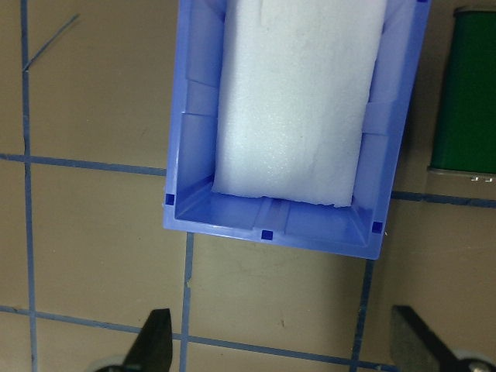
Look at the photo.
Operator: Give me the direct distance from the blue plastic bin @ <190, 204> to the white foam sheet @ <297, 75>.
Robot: ~0.187 metres.
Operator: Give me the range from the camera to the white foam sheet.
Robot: ~0.403 metres.
